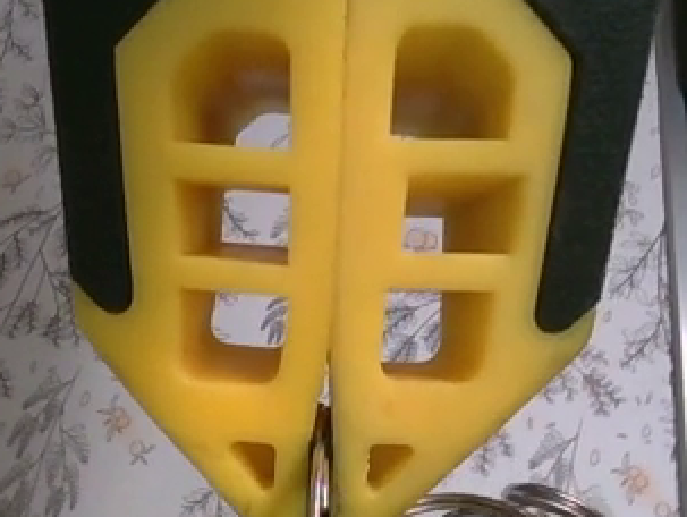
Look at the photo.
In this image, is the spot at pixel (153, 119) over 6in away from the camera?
Nope
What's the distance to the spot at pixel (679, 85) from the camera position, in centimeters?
42.5cm
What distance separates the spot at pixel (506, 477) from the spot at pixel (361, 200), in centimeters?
27.5cm
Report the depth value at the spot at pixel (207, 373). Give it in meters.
0.091m
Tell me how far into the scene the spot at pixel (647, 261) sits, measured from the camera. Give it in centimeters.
38.1cm
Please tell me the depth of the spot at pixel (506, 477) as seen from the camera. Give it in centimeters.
33.6cm
